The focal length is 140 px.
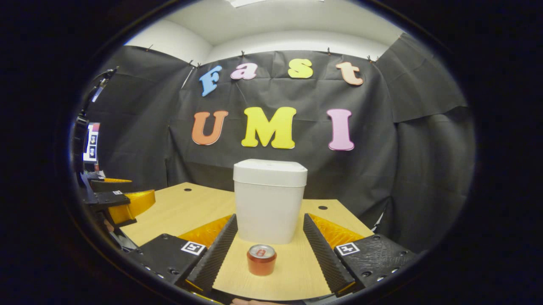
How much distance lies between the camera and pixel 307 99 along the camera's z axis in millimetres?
823

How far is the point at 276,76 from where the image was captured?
86.0cm

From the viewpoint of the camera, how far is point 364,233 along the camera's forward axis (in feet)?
1.179

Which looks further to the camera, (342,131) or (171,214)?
(342,131)

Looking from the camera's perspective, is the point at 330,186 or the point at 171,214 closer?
the point at 171,214

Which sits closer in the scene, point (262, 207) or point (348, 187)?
point (262, 207)

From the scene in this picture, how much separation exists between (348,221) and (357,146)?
1.700 ft

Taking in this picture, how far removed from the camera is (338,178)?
2.575 feet

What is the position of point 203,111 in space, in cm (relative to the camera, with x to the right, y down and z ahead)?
(-56.2, -41.9, 93.6)

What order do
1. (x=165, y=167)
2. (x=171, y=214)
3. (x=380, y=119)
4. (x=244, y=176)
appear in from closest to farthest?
(x=244, y=176) < (x=171, y=214) < (x=380, y=119) < (x=165, y=167)

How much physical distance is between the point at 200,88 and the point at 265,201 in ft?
3.959

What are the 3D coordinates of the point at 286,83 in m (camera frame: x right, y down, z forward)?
(0.099, -0.601, 0.846)

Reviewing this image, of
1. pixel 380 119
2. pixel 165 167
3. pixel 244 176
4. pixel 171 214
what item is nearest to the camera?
pixel 244 176

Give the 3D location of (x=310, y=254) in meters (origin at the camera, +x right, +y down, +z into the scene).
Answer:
(0.115, 0.345, 0.303)

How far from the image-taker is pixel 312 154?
80.9 cm

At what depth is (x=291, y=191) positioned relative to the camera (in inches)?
13.34

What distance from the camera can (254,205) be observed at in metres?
0.350

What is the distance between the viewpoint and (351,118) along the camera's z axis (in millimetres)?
731

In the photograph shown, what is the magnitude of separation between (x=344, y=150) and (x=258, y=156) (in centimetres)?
55.0

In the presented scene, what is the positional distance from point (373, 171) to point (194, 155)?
1.292 m

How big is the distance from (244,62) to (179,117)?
79.6 cm

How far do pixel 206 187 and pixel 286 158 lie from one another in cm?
62.3

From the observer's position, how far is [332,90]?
775 mm
